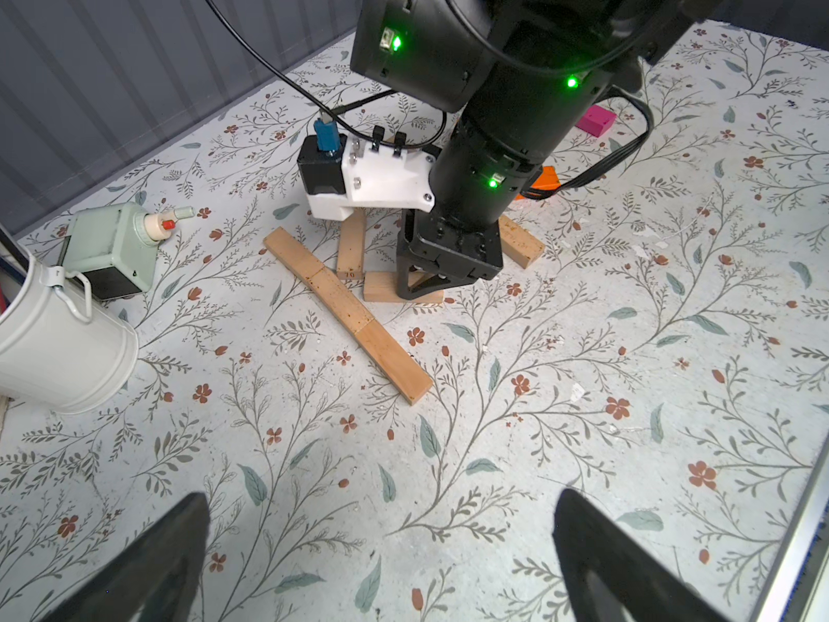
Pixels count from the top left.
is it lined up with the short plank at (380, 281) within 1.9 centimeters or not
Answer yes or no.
No
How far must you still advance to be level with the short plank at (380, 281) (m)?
Roughly 0.249 meters ahead of the tips.
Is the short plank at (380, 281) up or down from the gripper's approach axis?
The gripper should go down.
